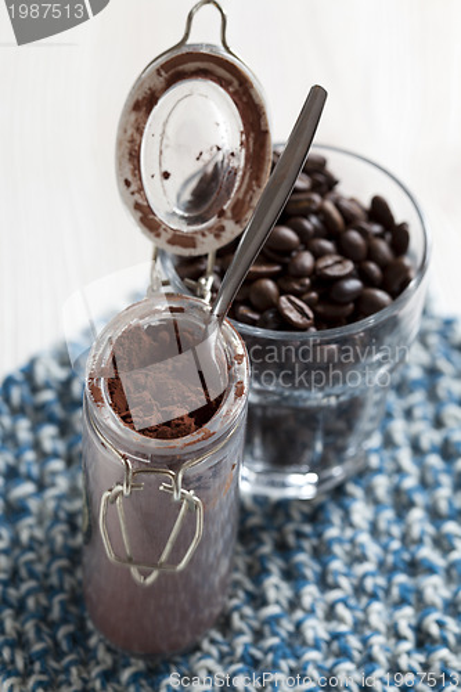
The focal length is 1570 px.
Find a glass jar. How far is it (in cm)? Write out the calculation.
Pixel: (161, 500)
Edge pixels: (150, 655), (172, 295)
Size in pixels = √((172 - 150)² + (655 - 295)²) = 361 px
Actual size ≈ 11.8 cm
Distance = focal length × actual size / size in pixels = 1570 × 11.8 / 361 = 51.3 cm
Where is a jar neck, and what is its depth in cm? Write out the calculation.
Pixel: (162, 446)
Edge pixels: (85, 402), (247, 393)
Size in pixels = √((247 - 85)² + (402 - 393)²) = 162 px
Actual size ≈ 5.1 cm
Distance = focal length × actual size / size in pixels = 1570 × 5.1 / 162 = 49.4 cm
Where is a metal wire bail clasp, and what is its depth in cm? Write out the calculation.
Pixel: (183, 510)
Edge pixels: (147, 469), (152, 581)
Size in pixels = √((152 - 147)² + (581 - 469)²) = 112 px
Actual size ≈ 3.5 cm
Distance = focal length × actual size / size in pixels = 1570 × 3.5 / 112 = 49.1 cm
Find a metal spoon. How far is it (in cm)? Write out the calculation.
Pixel: (272, 199)
Edge pixels: (213, 321), (321, 89)
Size in pixels = √((321 - 213)² + (321 - 89)²) = 256 px
Actual size ≈ 8.1 cm
Distance = focal length × actual size / size in pixels = 1570 × 8.1 / 256 = 49.7 cm
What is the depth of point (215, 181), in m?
0.553
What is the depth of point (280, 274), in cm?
56.9
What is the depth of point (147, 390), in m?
0.497
